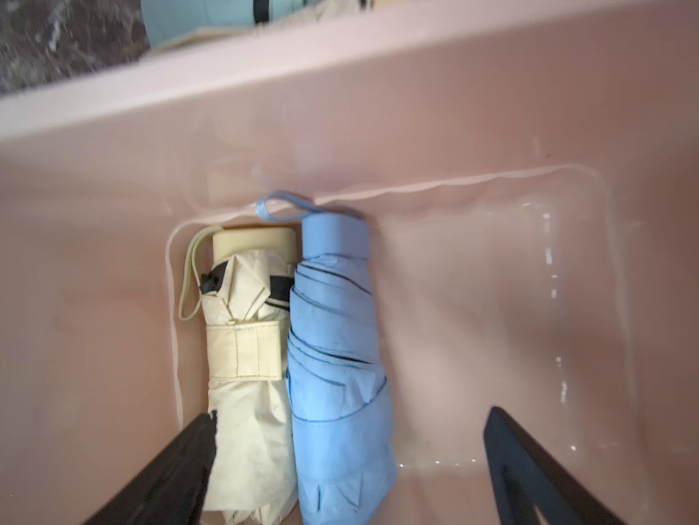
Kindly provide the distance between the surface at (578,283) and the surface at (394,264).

12.1 centimetres

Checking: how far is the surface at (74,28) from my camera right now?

24.6 centimetres

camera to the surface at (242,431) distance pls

15.5 centimetres

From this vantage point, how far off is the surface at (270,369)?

16.1 centimetres

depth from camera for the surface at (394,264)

21.5 centimetres

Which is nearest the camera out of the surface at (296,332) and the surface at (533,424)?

the surface at (296,332)

